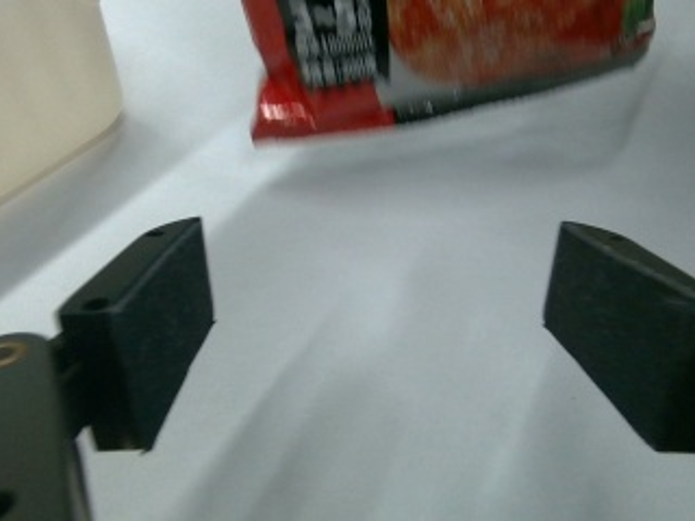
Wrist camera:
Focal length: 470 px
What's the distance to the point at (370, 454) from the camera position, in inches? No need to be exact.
It's about 5 in away.

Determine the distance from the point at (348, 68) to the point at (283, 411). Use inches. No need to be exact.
Close to 4 in.

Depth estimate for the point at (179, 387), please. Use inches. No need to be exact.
The depth is 4 in.

